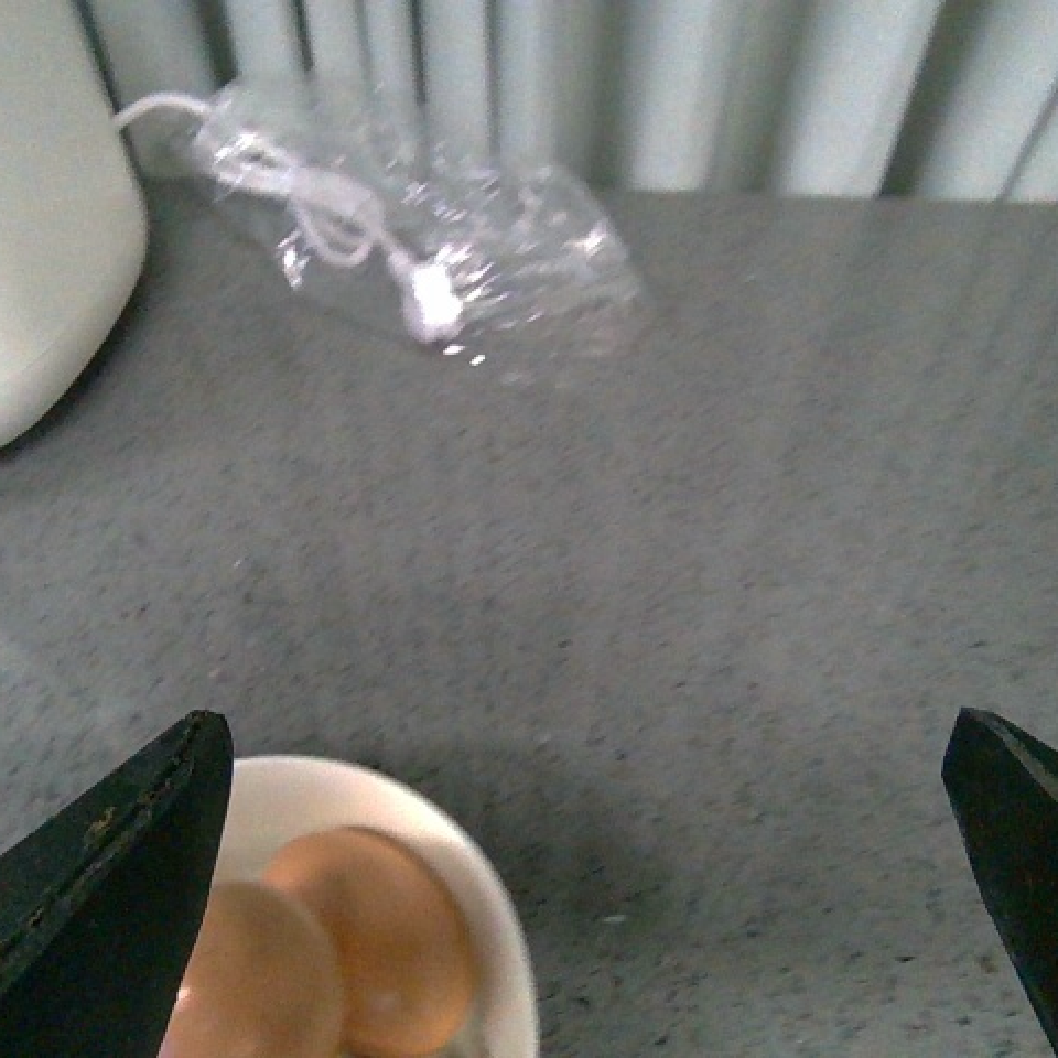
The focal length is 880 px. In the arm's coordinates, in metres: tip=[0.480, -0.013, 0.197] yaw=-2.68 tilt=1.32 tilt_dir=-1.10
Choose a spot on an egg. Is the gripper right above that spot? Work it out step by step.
Egg: at (395, 924)
Where the gripper would land: (550, 1017)
Offset right in the image ≈ -0.033 m
Offset up in the image ≈ 0.020 m
Image right, in the arm's axes = (cos(yaw), sin(yaw)) = (cos(-2.68), sin(-2.68)) = (-0.895, -0.445)
Image up, in the arm's axes = (-sin(yaw), cos(yaw)) = (0.445, -0.895)
Move = offset right × image right + offset up × image up = -0.033 × (-0.895, -0.445) + 0.020 × (0.445, -0.895) = (0.038, -0.003) m
Goal = tip + move = (0.480, -0.013) + (0.038, -0.003) = (0.518, -0.016) m
Length of the move = √(0.038² + (-0.003)²) = 0.038 m
Lined up (within 0.02 m)? 0.038 ≥ 0.02, so no
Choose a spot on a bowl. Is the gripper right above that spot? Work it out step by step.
Bowl: at (287, 799)
Where the gripper would land: (550, 1017)
Offset right in the image ≈ -0.061 m
Offset up in the image ≈ 0.048 m
Image right, in the arm's axes = (cos(yaw), sin(yaw)) = (cos(-2.68), sin(-2.68)) = (-0.895, -0.445)
Image up, in the arm's axes = (-sin(yaw), cos(yaw)) = (0.445, -0.895)
Move = offset right × image right + offset up × image up = -0.061 × (-0.895, -0.445) + 0.048 × (0.445, -0.895) = (0.076, -0.016) m
Goal = tip + move = (0.480, -0.013) + (0.076, -0.016) = (0.556, -0.029) m
Length of the move = √(0.076² + (-0.016)²) = 0.078 m
Lined up (within 0.02 m)? 0.078 ≥ 0.02, so no
